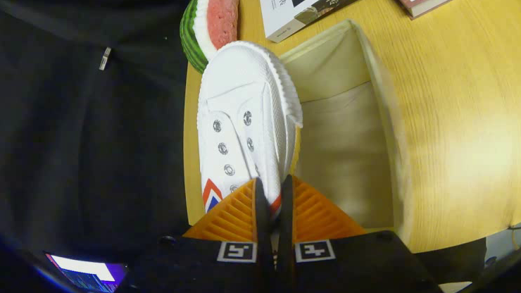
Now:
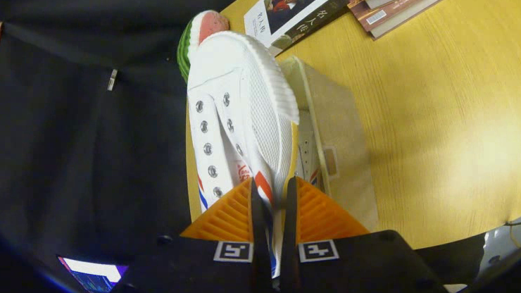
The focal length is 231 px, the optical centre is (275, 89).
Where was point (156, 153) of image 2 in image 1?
[148, 139]
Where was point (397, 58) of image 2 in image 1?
[437, 40]
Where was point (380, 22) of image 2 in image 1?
[422, 0]
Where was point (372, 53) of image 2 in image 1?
[409, 32]
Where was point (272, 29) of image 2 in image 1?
[295, 2]
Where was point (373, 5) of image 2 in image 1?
out of view
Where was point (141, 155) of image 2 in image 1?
[132, 141]
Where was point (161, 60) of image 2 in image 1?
[160, 39]
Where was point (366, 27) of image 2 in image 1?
[406, 3]
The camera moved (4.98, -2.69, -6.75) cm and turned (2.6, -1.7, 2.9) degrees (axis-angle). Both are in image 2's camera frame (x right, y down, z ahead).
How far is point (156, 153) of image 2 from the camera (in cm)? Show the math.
Match in image 1: (148, 139)
Lens distortion: too large to triangulate
Estimated depth ~ 92.8 cm
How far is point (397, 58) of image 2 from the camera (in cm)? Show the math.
Match in image 1: (437, 40)
Lens distortion: too large to triangulate
Estimated depth ~ 35.3 cm
